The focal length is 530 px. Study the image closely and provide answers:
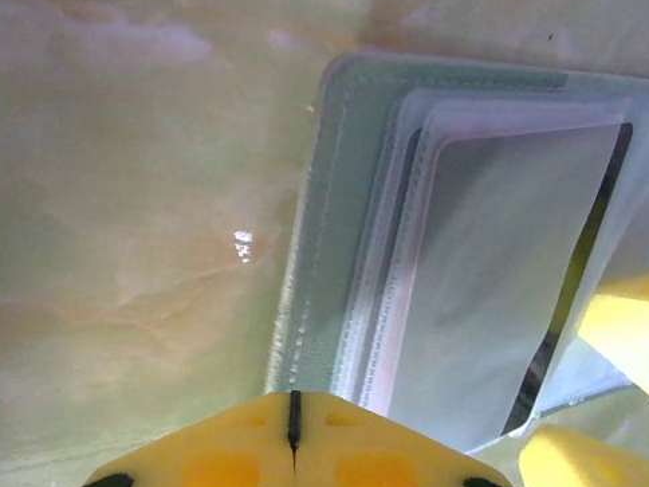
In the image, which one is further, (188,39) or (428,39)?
(428,39)

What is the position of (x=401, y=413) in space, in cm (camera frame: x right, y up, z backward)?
(1.8, -3.9, -12.4)

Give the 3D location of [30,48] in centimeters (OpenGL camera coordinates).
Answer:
(-3.5, 2.3, -6.0)

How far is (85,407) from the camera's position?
0.285 ft

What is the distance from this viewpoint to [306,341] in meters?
0.104

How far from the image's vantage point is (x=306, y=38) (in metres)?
0.078

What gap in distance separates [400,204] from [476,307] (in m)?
0.039

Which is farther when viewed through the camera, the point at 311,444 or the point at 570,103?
the point at 570,103

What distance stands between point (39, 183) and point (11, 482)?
0.176 ft

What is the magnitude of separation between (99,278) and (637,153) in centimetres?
13.1

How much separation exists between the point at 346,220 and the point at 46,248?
50mm

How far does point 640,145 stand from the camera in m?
0.137

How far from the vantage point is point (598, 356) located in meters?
0.182

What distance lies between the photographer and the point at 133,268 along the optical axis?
80 mm

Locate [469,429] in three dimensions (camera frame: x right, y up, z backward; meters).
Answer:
(0.039, -0.050, -0.146)

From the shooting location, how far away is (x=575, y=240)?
0.445 feet

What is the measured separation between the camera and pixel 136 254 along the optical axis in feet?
0.260

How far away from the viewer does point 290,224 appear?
0.092 meters

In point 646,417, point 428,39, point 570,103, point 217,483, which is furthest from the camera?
point 646,417

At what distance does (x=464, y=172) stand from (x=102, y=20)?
0.227ft

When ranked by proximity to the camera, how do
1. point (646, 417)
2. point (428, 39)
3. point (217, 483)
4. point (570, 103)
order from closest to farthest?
point (217, 483)
point (428, 39)
point (570, 103)
point (646, 417)

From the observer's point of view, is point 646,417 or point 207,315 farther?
point 646,417
